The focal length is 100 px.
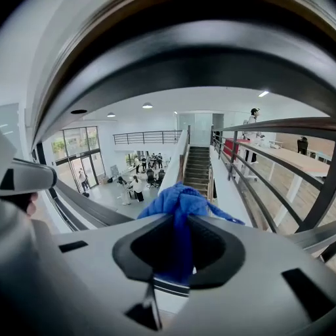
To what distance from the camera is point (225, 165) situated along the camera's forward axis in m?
1.942

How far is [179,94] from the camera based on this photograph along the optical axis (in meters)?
4.914

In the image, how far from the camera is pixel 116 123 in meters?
7.547

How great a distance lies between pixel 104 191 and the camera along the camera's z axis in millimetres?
6302

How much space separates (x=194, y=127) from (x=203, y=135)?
935 millimetres

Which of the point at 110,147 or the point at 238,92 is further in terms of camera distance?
the point at 110,147

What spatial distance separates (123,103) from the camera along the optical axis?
6050mm

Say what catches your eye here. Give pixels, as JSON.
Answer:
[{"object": "blue cloth", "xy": [178, 203]}]

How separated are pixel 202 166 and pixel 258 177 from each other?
438.0 cm

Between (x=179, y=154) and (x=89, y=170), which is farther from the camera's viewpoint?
(x=89, y=170)

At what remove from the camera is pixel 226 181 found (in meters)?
1.536

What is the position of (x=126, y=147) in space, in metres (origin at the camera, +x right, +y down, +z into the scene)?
(-3.394, -1.596, 7.729)

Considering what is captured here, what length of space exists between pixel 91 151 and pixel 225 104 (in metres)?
9.397

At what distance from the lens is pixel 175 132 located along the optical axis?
20.714ft

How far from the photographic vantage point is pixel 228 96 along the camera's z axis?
4.060 metres

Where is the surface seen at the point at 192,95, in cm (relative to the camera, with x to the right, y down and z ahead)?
(131.9, -415.2, 473.7)

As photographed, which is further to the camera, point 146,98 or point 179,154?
point 146,98

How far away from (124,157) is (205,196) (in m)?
8.325
